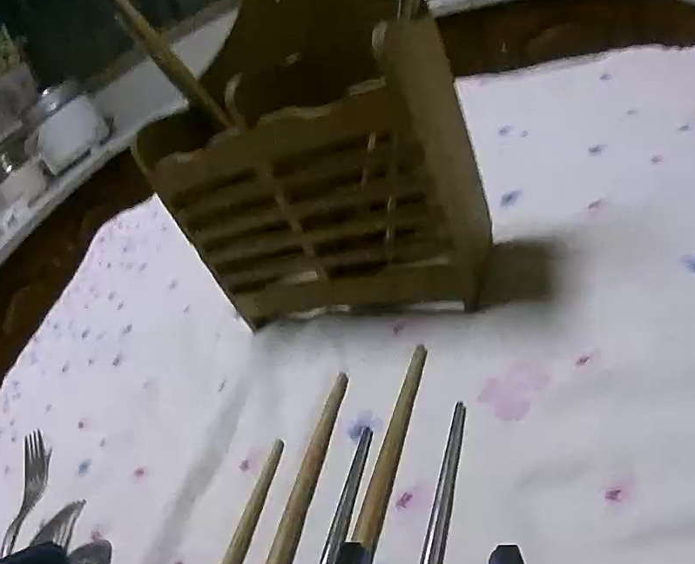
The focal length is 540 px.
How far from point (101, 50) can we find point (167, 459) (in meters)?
2.257

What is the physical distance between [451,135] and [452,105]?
1.8 cm

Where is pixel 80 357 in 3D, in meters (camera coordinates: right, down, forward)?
(-0.231, 0.051, 0.420)

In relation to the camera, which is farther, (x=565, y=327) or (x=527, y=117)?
(x=527, y=117)

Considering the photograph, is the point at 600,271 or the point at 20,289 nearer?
the point at 600,271

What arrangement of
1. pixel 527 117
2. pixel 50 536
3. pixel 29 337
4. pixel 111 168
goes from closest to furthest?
pixel 50 536 → pixel 527 117 → pixel 29 337 → pixel 111 168

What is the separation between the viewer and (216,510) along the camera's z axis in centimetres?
21.5

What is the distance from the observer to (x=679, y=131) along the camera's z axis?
327 millimetres

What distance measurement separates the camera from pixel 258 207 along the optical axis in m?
0.264

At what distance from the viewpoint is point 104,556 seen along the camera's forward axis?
0.723 ft

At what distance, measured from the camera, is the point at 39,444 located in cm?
33.6

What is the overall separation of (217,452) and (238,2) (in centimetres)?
182.5

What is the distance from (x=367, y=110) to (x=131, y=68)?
2.049 metres

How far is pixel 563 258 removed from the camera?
256 mm

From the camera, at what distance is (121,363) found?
371 millimetres

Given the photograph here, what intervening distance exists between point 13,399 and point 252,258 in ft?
1.073

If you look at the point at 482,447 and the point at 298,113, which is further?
the point at 298,113

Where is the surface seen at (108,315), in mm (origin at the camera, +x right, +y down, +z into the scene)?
(-221, 20, 463)

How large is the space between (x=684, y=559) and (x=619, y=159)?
27.3 centimetres

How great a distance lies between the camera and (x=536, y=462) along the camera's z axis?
0.170 m

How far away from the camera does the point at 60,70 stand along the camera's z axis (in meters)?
2.028

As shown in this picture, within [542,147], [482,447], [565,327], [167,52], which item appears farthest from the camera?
[542,147]

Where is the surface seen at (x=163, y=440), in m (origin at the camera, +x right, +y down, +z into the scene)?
(-0.102, 0.081, 0.273)
